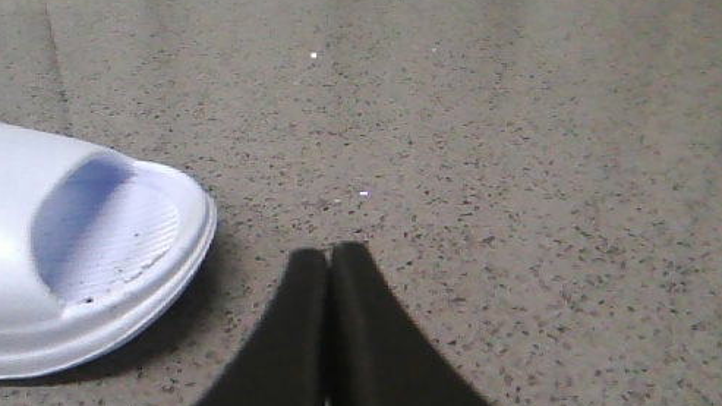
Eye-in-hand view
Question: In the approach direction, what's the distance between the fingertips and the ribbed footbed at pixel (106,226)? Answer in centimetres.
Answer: 12.4

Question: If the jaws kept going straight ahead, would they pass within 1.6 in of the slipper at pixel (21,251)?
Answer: no

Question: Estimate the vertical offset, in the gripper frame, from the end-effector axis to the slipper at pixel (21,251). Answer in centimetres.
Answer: down by 4.0

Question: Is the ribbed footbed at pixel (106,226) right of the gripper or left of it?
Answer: left

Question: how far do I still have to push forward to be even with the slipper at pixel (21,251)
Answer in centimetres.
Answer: 8.0

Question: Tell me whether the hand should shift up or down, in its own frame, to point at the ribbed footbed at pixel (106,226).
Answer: down

